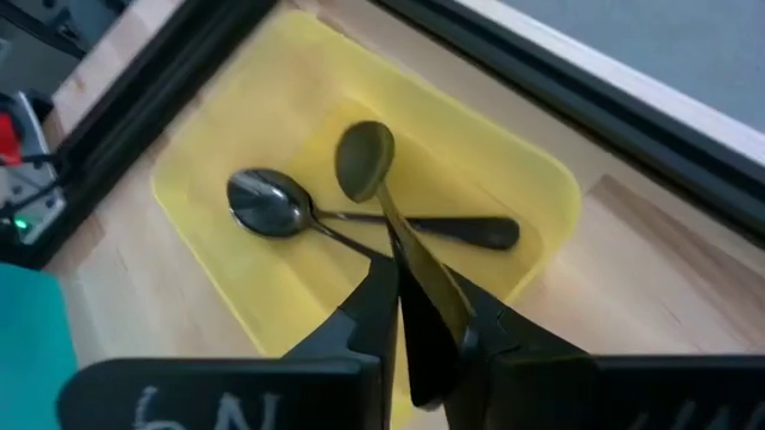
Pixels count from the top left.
Input: If I drag the handle near x=487, y=232 straight away from the dark glossy spoon near x=275, y=209, which way does it move in the image, left or right?
Output: Right
Input: If the dark glossy spoon near x=275, y=209 were pushed sideways until it fit snugly against the handle near x=487, y=232, which way would it travel in the photo, right or left?
Output: Right
